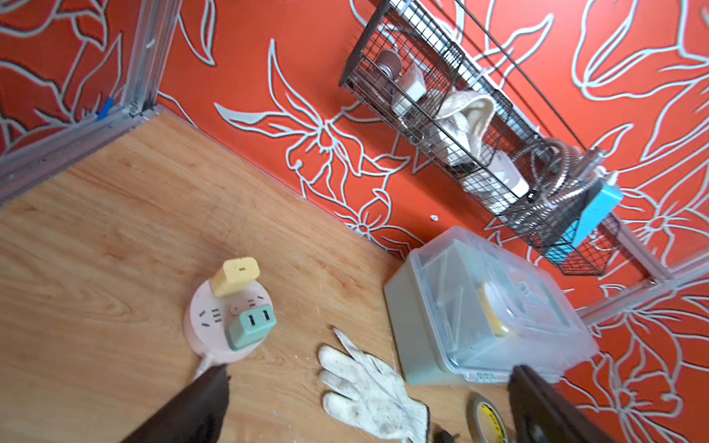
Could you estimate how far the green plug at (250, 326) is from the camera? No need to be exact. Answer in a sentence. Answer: The camera sees the green plug at (250, 326) at a depth of 311 mm.
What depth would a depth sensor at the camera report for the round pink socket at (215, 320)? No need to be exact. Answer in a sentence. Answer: The camera sees the round pink socket at (215, 320) at a depth of 338 mm.
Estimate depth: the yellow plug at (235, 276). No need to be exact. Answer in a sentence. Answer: The yellow plug at (235, 276) lies at roughly 339 mm from the camera.
